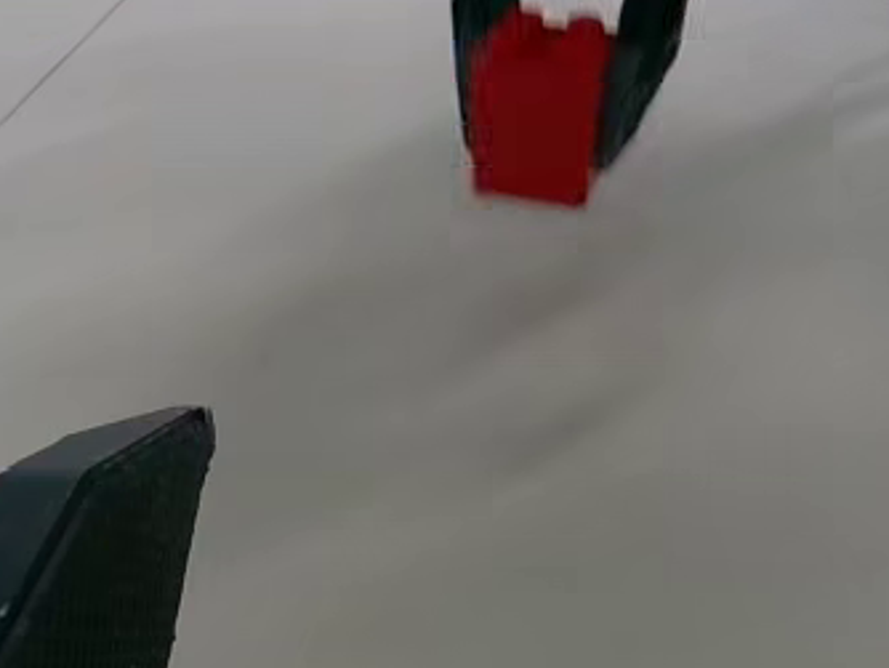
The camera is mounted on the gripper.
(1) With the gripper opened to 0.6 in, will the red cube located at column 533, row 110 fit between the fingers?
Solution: No
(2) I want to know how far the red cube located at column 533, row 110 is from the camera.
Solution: 10.3 in
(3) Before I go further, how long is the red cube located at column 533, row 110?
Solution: 1.8 in
